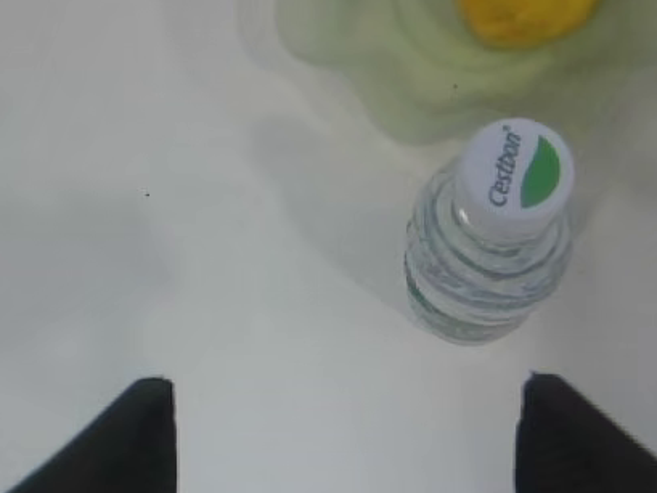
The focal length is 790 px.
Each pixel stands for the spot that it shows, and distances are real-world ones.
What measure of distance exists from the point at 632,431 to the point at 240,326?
190 millimetres

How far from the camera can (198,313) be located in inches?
15.73

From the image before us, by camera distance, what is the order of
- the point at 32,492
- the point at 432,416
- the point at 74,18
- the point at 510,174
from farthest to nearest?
the point at 74,18, the point at 432,416, the point at 510,174, the point at 32,492

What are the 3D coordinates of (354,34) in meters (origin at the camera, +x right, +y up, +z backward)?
(0.014, 0.112, -0.414)

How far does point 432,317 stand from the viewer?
33.6 centimetres

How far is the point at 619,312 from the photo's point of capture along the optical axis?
37.8 cm

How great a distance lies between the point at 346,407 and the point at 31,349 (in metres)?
0.16

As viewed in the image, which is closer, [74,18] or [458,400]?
[458,400]

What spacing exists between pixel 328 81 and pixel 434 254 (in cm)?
18.4

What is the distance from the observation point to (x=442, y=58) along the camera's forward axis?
416mm

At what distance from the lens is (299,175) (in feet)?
1.35

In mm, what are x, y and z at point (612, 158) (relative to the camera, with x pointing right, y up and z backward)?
(142, 44, -396)

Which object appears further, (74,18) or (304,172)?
(74,18)

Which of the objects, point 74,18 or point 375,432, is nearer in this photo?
point 375,432

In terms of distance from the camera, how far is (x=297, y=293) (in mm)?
397

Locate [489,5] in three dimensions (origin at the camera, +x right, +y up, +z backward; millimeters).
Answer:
(77, 115, -376)

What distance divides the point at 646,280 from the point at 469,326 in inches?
4.57

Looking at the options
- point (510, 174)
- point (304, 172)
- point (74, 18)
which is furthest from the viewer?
point (74, 18)

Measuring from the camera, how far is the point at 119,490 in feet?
0.30

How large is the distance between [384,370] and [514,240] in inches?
6.72

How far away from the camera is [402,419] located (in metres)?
0.38

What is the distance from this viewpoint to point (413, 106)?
41.2 centimetres

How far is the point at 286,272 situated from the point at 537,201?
0.660 feet
